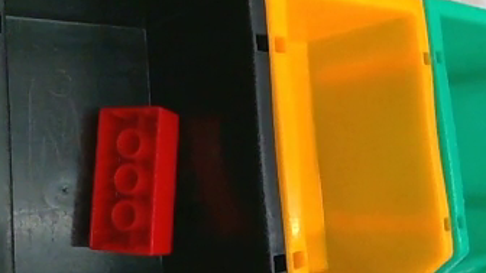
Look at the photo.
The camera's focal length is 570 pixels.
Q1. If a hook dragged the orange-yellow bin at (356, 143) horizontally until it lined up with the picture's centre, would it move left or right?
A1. Left.

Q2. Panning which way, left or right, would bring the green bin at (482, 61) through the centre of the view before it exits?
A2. Right.

